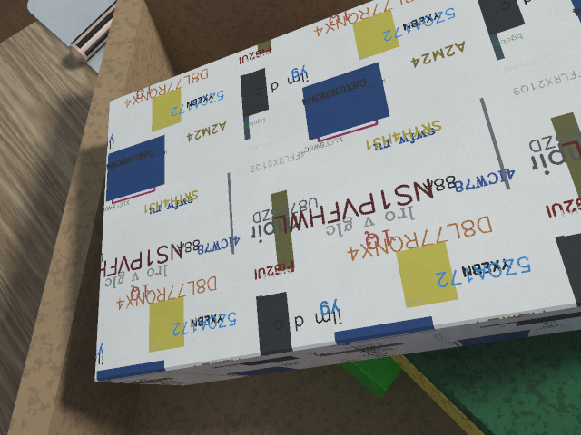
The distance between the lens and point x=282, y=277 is 0.133 m.
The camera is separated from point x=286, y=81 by 0.155 m.
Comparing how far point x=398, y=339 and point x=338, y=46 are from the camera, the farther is point x=338, y=46.
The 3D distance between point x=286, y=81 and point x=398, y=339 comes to 0.085 m.
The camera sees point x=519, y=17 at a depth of 0.131 m.
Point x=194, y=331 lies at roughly 0.138 m from the camera.
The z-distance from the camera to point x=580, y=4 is 0.125 m.
